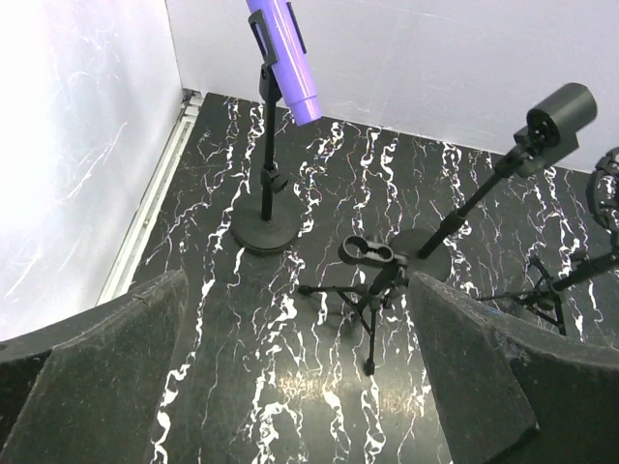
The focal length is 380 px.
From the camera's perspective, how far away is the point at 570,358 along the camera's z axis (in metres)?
0.067

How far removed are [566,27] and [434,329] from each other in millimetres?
666

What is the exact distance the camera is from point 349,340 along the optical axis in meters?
0.559

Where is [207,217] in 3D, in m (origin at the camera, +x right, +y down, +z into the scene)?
(-0.157, -0.030, 0.628)

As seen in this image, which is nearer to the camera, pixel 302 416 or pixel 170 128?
pixel 302 416

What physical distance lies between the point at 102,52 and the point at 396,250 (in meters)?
0.503

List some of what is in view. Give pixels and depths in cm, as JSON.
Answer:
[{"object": "small tripod", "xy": [376, 280], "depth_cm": 47.1}, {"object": "purple mic", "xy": [285, 58], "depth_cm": 33.4}]

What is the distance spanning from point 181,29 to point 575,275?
2.406 feet

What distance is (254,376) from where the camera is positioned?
51.9 cm

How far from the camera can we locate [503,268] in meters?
0.652

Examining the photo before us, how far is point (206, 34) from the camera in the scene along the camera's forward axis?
661 millimetres

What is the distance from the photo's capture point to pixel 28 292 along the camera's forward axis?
16.39 inches

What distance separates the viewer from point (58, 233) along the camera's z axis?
1.476 ft

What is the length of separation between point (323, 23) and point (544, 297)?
1.798ft

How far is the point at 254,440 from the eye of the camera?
0.482 metres

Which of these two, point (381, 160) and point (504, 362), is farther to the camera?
point (381, 160)

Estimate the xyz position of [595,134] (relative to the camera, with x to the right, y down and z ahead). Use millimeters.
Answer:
(562, -193, 718)

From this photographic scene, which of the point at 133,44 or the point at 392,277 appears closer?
the point at 392,277
